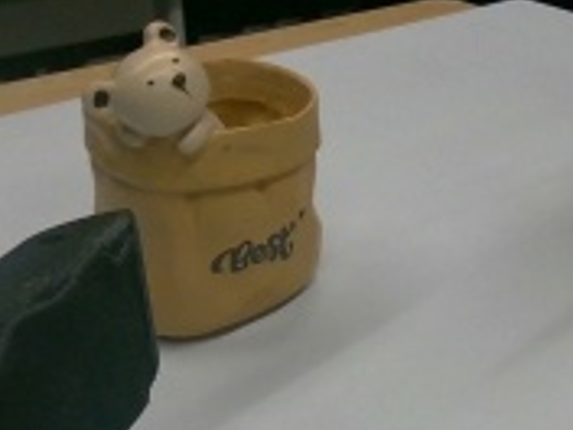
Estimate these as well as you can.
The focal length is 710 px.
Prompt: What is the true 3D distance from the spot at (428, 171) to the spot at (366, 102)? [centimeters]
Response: Around 10.0 cm.

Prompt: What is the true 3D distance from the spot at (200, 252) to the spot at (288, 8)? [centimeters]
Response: Around 260.7 cm.

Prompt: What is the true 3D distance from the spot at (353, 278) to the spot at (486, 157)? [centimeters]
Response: Around 14.2 cm.

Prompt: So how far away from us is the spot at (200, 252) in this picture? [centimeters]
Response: The depth is 24.0 cm.

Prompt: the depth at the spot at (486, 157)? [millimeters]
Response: 388 mm or so.

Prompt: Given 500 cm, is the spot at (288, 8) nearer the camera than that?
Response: yes

